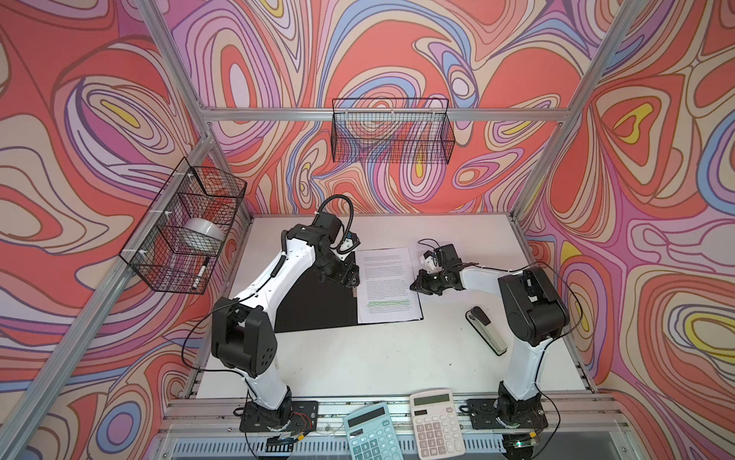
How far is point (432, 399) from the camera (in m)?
0.743
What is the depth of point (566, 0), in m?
0.733
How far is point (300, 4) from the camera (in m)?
0.735
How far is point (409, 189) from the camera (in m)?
1.188
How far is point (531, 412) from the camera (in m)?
0.691
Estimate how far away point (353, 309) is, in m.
0.945
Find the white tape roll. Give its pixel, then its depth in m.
(216, 231), 0.755 m
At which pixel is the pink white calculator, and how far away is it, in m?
(438, 432), 0.709 m
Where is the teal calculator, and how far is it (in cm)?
(371, 434), 70.0 cm
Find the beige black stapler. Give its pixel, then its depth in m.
(476, 314), 0.897 m
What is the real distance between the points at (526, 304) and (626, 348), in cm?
45.4
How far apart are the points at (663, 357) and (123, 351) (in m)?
1.230
